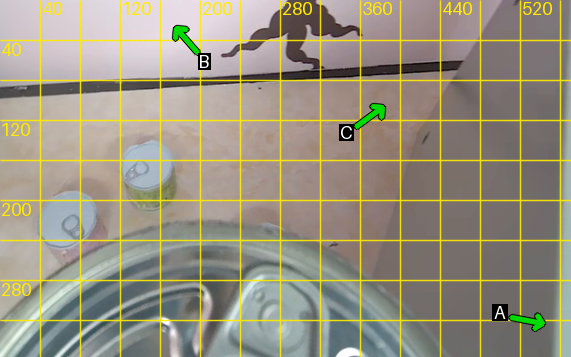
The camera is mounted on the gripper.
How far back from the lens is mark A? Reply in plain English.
Around 18.2 cm.
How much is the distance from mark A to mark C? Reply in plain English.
roughly 55.2 cm
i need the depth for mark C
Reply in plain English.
It's about 70.5 cm away.
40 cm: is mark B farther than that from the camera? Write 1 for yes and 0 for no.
1
